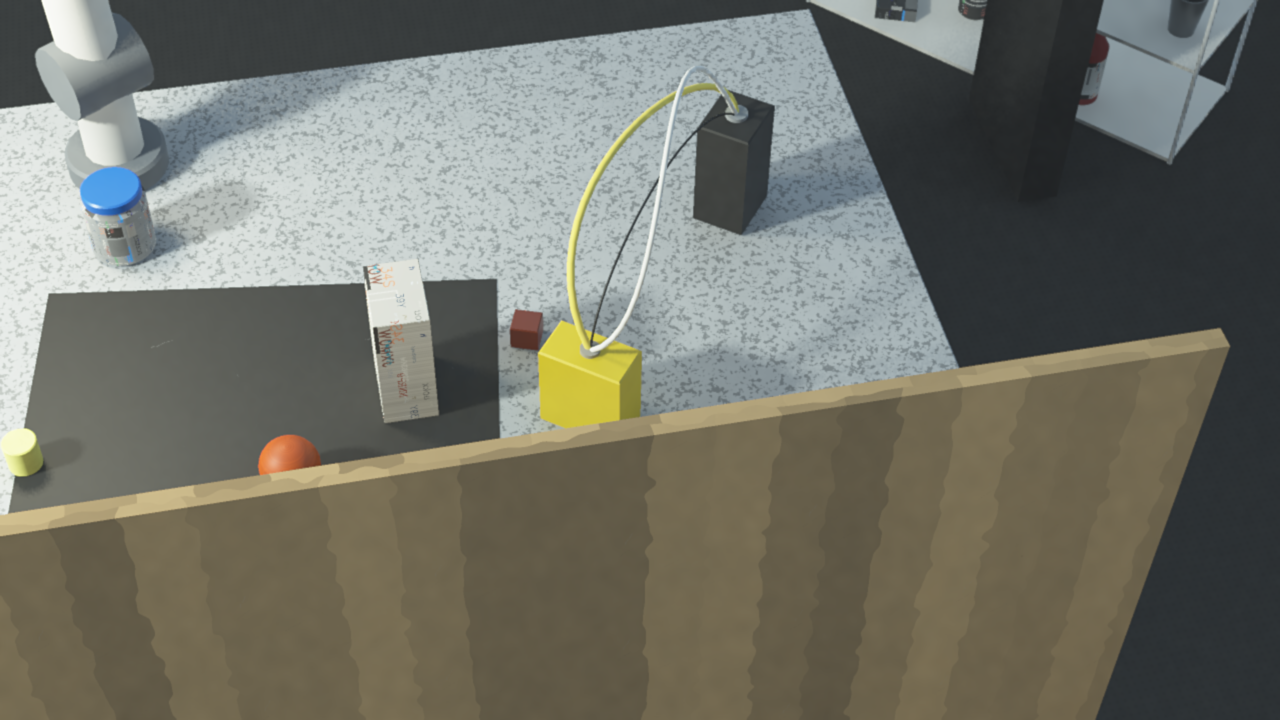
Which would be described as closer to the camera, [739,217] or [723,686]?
[723,686]

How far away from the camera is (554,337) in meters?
2.176

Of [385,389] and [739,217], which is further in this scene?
[739,217]

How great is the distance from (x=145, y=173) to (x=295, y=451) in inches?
20.67

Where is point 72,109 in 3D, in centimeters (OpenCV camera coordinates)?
(-67.5, -29.8, 236.7)

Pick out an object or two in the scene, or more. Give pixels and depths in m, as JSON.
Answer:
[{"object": "jar", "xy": [117, 216], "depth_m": 2.331}, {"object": "box", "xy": [401, 340], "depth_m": 2.142}]

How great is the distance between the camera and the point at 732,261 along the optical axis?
7.925 ft

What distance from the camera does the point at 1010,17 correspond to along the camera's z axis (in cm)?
358.5

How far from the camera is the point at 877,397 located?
62.31 inches

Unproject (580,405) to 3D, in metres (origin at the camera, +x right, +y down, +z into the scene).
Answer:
(-0.066, 0.050, 2.193)

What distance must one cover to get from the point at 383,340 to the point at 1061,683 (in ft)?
2.596

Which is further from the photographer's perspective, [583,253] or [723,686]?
[583,253]

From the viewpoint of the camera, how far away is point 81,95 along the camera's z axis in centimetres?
233.6

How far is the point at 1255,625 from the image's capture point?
3.082 m

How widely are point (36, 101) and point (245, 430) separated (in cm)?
184.9

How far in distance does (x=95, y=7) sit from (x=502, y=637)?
3.306 ft

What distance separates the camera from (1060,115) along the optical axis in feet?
11.610

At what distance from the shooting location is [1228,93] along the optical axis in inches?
153.65
